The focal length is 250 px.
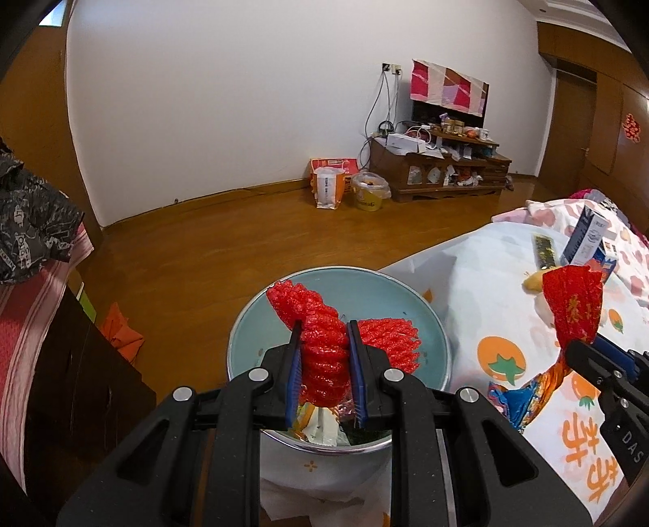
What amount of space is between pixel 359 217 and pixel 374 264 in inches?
18.14

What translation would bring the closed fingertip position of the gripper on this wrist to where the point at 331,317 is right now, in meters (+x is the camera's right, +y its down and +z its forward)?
(0.003, -0.013, -0.023)

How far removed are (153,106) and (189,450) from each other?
197.2cm

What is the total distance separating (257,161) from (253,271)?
97.9cm

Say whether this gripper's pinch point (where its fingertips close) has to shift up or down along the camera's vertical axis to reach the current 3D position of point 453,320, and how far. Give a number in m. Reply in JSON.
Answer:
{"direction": "down", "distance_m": 0.022}

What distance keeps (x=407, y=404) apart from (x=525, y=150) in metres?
4.11

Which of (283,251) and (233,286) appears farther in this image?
(283,251)

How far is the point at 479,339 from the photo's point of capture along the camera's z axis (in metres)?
0.21

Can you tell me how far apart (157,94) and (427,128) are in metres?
1.99

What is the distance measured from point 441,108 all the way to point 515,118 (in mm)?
1582

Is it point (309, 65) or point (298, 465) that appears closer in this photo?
point (298, 465)

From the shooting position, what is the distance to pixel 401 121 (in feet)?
5.96

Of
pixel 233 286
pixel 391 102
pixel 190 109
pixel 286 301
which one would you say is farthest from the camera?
pixel 391 102

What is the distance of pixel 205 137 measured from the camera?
1.47 metres

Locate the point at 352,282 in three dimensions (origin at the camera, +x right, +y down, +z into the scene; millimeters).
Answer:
(36, 20, 322)

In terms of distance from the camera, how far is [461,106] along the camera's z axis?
1.67 meters

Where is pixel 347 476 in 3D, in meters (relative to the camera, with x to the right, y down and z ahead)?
(0.034, 0.318, 0.279)

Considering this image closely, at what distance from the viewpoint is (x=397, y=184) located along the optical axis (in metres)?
1.71

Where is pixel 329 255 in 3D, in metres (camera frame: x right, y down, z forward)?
(0.025, -0.058, 1.322)

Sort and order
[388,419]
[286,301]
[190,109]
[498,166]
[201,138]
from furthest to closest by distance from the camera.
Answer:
[498,166] > [201,138] > [190,109] > [286,301] > [388,419]

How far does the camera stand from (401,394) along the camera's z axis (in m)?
0.07

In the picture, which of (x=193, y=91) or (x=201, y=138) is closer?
(x=193, y=91)

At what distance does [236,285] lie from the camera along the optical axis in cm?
114.3

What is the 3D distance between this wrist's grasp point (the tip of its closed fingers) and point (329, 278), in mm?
190

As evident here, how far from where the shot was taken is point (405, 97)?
1.68 meters

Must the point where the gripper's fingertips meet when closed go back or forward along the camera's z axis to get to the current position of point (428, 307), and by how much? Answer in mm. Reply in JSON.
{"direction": "forward", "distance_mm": 133}

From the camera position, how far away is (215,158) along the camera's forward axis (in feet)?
5.25
